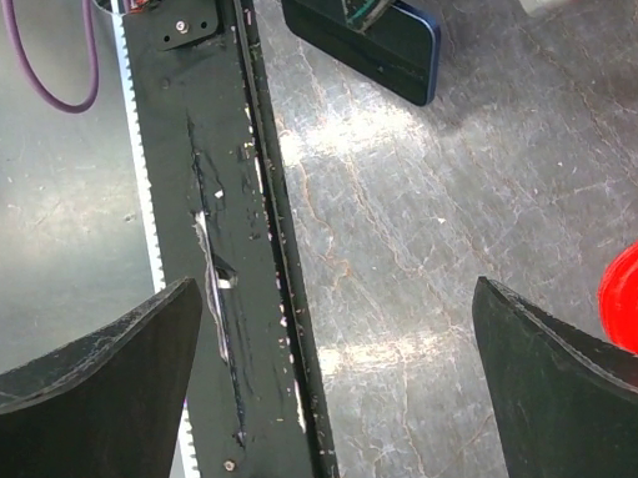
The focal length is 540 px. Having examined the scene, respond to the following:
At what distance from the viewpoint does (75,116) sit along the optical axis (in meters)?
0.547

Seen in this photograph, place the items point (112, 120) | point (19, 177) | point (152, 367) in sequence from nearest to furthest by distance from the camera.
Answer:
point (152, 367) → point (112, 120) → point (19, 177)

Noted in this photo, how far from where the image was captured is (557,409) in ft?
0.297

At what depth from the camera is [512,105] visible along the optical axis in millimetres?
400

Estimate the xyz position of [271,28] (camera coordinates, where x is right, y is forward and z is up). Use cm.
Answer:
(-4.1, 47.2, 18.6)

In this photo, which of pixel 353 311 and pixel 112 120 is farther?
pixel 112 120

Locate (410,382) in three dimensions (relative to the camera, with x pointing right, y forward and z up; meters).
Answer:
(0.074, 0.431, -0.115)

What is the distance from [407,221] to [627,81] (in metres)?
0.189

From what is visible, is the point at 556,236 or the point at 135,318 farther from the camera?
the point at 556,236

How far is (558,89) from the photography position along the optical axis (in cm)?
38.8

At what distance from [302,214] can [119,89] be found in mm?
228

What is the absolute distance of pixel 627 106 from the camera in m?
0.372

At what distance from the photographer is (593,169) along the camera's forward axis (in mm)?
380

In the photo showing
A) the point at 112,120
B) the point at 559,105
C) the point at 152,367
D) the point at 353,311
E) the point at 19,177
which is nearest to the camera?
the point at 152,367

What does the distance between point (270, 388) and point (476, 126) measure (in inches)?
11.04

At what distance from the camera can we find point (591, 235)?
0.382 metres

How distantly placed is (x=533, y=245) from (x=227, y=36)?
0.319 m

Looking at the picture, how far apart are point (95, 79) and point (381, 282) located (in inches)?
13.70

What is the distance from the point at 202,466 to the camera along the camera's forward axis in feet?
1.629

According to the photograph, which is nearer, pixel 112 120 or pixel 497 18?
pixel 497 18

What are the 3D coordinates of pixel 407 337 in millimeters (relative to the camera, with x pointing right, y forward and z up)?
(72, 431, -79)

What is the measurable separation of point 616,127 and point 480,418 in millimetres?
239

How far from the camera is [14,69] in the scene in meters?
0.578
